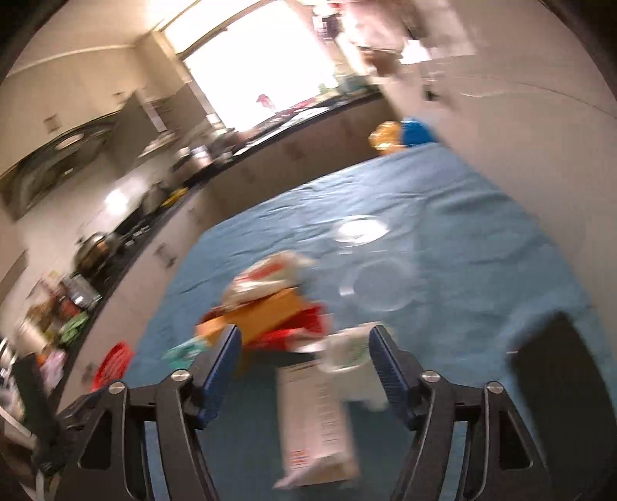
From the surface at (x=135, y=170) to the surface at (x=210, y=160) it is 2.4ft.
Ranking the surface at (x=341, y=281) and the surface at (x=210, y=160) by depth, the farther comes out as the surface at (x=210, y=160).
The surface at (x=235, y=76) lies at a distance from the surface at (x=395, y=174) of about 6.9ft.
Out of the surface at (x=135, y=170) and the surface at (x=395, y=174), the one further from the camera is the surface at (x=135, y=170).
